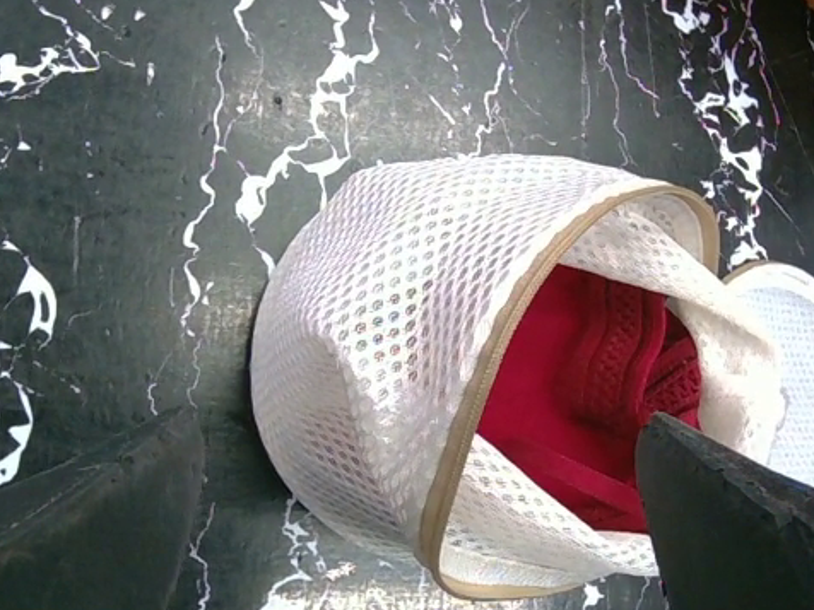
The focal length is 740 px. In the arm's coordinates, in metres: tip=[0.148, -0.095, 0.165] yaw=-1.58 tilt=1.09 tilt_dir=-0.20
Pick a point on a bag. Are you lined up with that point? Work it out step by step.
Bag: at (412, 270)
Spot straight below the gripper: (369, 437)
Gap right in the picture ≈ 0.011 m
Gap up in the picture ≈ 0.042 m
Picture right, in the arm's axes = (cos(yaw), sin(yaw)) = (cos(-1.58), sin(-1.58)) = (-0.009, -1.000)
Picture up, in the arm's axes = (-sin(yaw), cos(yaw)) = (1.000, -0.009)
Move = gap right * picture right + gap up * picture up = 0.011 * (-0.009, -1.000) + 0.042 * (1.000, -0.009) = (0.042, -0.011) m
Target = tip + move = (0.148, -0.095) + (0.042, -0.011) = (0.190, -0.106) m
Distance to move = sqrt(0.042^2 + (-0.011)^2) = 0.043 m
Lined up (within 0.02 m)? 0.043 >= 0.02, so no
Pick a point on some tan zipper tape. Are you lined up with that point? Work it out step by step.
Tan zipper tape: at (479, 387)
Spot straight below the gripper: (369, 437)
Gap right in the picture ≈ 0.017 m
Gap up in the picture ≈ 0.009 m
Picture right, in the arm's axes = (cos(yaw), sin(yaw)) = (cos(-1.58), sin(-1.58)) = (-0.009, -1.000)
Picture up, in the arm's axes = (-sin(yaw), cos(yaw)) = (1.000, -0.009)
Move = gap right * picture right + gap up * picture up = 0.017 * (-0.009, -1.000) + 0.009 * (1.000, -0.009) = (0.009, -0.017) m
Target = tip + move = (0.148, -0.095) + (0.009, -0.017) = (0.157, -0.112) m
Distance to move = sqrt(0.009^2 + (-0.017)^2) = 0.019 m
Lined up (within 0.02 m)? 0.019 < 0.02, so yes
